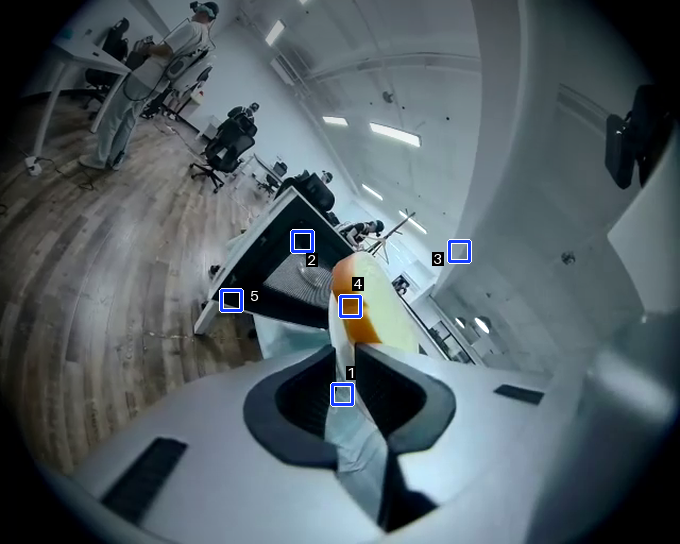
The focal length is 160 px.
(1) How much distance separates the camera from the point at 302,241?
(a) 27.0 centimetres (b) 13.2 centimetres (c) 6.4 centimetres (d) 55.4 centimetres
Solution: a
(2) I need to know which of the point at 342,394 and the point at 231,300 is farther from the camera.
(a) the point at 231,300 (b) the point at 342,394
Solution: b
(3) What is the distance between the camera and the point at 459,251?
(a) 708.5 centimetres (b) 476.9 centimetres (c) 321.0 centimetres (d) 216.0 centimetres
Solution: d
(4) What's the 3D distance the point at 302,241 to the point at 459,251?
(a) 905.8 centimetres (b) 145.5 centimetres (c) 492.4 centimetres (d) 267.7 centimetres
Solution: d
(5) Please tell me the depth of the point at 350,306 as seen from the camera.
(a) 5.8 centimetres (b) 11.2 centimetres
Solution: b
